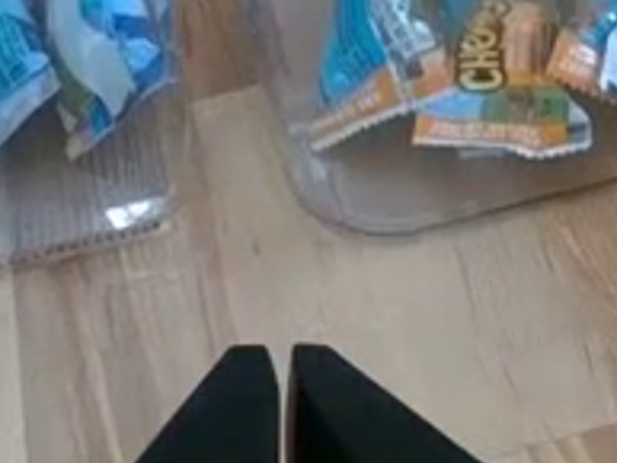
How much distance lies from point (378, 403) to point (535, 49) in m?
0.174

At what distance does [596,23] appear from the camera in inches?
9.49

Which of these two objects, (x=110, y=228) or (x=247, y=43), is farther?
(x=247, y=43)

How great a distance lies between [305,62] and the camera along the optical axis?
0.233m

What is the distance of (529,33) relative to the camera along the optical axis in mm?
239

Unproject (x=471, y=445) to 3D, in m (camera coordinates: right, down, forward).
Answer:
(0.033, 0.044, 0.223)

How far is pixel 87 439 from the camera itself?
232 millimetres

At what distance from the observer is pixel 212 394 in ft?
0.296

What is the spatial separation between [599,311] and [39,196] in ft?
0.447

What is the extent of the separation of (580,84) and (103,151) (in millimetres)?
114

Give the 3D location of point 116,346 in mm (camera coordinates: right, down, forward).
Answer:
(-47, 28, 249)

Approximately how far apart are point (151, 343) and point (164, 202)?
46mm

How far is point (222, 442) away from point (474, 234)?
0.620ft

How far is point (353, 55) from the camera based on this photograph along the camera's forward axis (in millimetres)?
235

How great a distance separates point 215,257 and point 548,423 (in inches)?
3.53

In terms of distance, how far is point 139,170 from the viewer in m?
0.265

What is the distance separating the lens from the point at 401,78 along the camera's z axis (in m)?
0.246

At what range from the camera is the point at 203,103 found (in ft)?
1.011

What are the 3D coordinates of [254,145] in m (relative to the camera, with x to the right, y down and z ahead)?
(-0.016, -0.024, 0.294)

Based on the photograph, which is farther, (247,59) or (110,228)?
(247,59)
